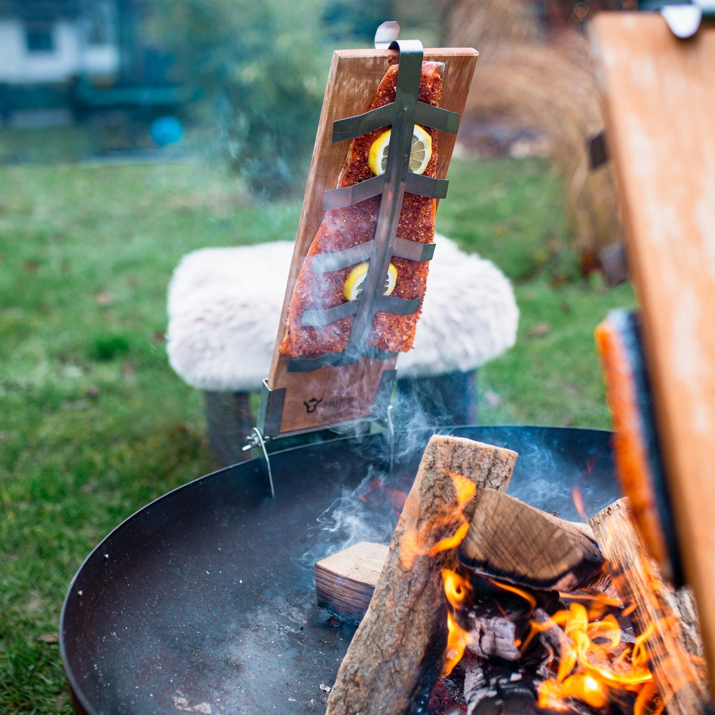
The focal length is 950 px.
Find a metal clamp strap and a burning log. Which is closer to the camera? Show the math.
Metal clamp strap: at (385, 120), depth ≈ 89.4 cm
Burning log: at (529, 545), depth ≈ 79.5 cm
Compare the depths: 79.5 < 89.4
Closer to the camera: burning log
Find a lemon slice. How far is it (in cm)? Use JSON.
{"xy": [414, 151], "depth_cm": 92.9}
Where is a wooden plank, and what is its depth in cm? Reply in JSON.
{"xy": [322, 176], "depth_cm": 91.6}
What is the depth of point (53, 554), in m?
1.301
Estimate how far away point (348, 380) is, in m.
1.067
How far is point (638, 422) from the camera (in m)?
0.668
